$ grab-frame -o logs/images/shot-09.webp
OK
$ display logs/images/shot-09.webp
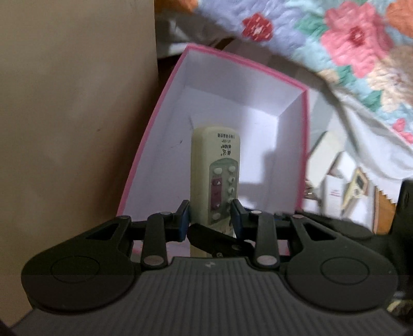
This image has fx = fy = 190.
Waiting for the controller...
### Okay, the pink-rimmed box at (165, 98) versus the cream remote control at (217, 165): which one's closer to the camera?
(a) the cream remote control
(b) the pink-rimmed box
a

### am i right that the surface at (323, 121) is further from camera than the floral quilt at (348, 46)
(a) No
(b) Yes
b

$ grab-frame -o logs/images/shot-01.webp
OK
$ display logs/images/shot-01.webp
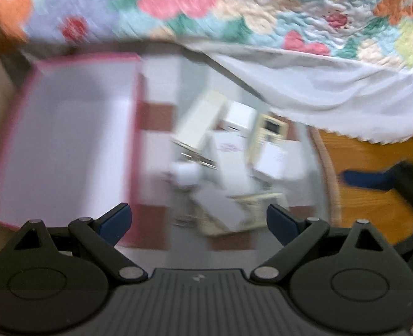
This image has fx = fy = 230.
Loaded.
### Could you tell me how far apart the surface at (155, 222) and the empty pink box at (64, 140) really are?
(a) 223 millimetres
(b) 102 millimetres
a

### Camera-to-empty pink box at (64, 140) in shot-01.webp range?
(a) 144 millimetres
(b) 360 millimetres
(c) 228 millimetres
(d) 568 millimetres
b

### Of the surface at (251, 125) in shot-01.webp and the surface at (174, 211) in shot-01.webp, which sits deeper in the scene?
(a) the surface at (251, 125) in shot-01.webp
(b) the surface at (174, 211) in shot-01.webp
a

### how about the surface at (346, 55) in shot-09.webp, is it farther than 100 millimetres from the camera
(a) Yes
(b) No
a

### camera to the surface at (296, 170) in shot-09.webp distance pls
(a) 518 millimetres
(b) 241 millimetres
b

